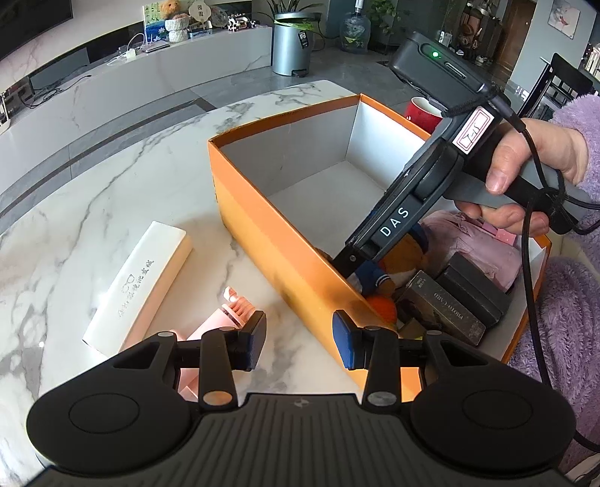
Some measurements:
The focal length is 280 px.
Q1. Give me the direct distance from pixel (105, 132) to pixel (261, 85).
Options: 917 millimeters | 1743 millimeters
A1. 917 millimeters

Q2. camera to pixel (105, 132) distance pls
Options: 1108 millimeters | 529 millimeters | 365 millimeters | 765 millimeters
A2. 1108 millimeters

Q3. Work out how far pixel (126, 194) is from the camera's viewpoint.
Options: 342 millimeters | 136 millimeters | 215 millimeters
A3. 342 millimeters

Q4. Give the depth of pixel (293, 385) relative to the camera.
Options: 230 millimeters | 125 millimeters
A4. 230 millimeters

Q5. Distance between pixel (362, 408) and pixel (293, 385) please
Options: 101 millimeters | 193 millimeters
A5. 193 millimeters

